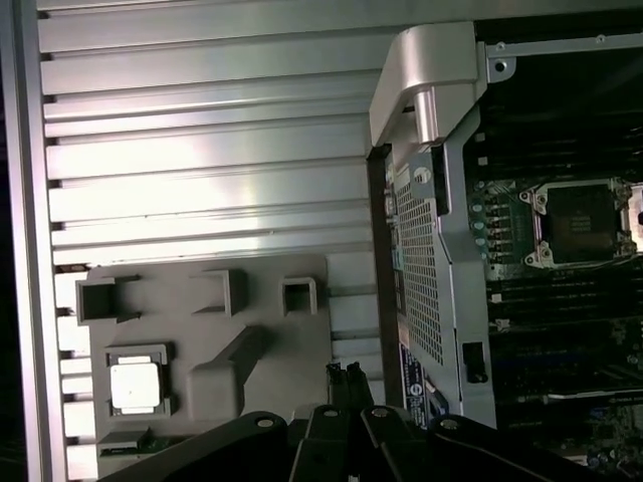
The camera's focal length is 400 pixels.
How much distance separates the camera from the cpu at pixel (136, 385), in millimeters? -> Depth: 343 mm.
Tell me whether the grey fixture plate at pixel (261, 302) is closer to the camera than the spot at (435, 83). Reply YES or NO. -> NO.
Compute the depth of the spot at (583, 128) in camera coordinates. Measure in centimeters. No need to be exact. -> Around 34 cm.
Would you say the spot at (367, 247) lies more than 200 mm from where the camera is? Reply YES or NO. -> YES.
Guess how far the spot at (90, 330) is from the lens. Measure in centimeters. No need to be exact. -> About 36 cm.
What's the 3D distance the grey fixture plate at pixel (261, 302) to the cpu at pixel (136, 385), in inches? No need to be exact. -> About 5 in.
